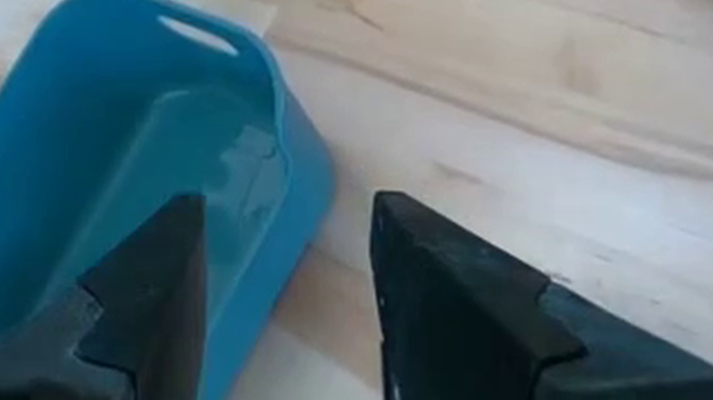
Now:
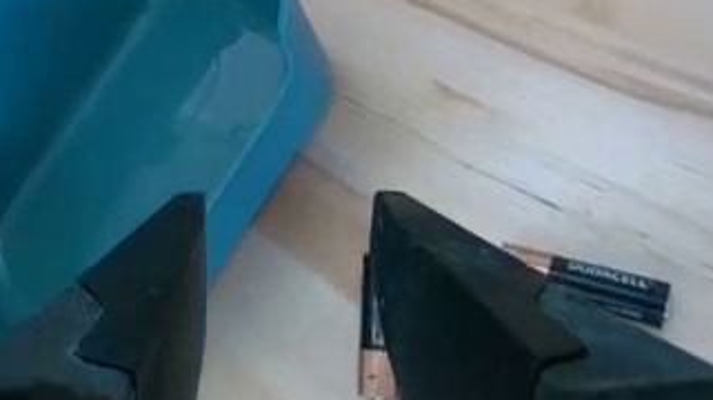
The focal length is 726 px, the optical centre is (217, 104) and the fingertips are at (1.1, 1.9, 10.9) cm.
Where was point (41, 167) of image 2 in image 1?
[59, 271]
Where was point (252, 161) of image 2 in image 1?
[264, 255]
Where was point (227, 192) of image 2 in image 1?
[244, 281]
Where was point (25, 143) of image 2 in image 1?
[42, 248]
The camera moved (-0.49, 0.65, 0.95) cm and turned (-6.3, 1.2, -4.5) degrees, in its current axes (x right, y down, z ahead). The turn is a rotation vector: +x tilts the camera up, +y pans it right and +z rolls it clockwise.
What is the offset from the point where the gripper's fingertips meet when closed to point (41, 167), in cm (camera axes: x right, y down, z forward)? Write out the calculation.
In image 1: (59, 271)
Lens distortion: small
With the camera's turn undone = (59, 271) rotated by (6.3, -1.2, 4.5) degrees = (37, 176)
Disparity in y = 176 - 167 = 9 px, too small to triangulate
Estimated depth ≈ 36.0 cm
Right of the camera = (x - centre x) · depth / focal length = (41 - 217) · 36.0 / 726 = -8.7 cm
Down from the camera = (y - centre y) · depth / focal length = (167 - 104) · 36.0 / 726 = 3.1 cm
Offset = (right, down, depth) - fingertips = (-8.7, 3.1, 36.0) - (1.1, 1.9, 10.9) = (-9.8, 1.2, 25.1) cm
Between the fingers? no
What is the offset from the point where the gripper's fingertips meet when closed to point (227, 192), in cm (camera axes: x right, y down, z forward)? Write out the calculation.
In image 1: (244, 281)
Lens distortion: small
With the camera's turn undone = (244, 281) rotated by (6.3, -1.2, 4.5) degrees = (218, 199)
Disparity in x = 218 - 227 = -9 px, too small to triangulate
Estimated depth ≈ 25.4 cm
Right of the camera = (x - centre x) · depth / focal length = (227 - 217) · 25.4 / 726 = 0.3 cm
Down from the camera = (y - centre y) · depth / focal length = (192 - 104) · 25.4 / 726 = 3.1 cm
Offset = (right, down, depth) - fingertips = (0.3, 3.1, 25.4) - (1.1, 1.9, 10.9) = (-0.8, 1.2, 14.5) cm
Between the fingers? no
